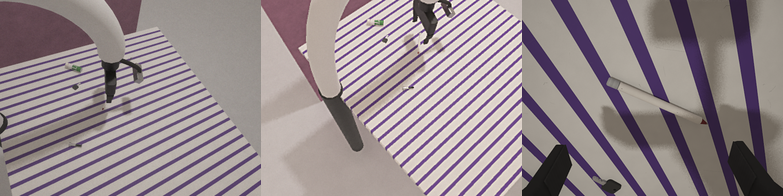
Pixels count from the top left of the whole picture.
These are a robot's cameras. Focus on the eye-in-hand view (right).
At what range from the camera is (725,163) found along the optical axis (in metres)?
0.22

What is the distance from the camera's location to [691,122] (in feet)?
0.61

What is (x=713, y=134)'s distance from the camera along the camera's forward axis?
19.6 cm

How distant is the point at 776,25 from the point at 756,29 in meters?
0.01

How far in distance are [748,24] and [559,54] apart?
15.3 centimetres

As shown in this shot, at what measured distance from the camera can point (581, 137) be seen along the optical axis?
0.19 metres

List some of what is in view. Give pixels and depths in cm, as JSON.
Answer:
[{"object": "pen", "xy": [654, 101], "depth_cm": 16.5}, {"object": "key", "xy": [608, 185], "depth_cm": 23.1}]

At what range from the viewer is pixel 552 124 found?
18.5cm

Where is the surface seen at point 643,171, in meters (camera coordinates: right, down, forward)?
(-0.012, 0.092, 0.224)

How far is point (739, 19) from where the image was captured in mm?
138

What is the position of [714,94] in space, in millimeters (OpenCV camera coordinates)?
(58, -4, 170)

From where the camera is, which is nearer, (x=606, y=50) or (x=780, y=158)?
(x=606, y=50)

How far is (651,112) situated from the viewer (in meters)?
0.18

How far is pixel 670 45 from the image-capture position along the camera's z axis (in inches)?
5.78

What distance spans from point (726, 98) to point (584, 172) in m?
0.19

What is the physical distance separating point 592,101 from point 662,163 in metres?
0.11
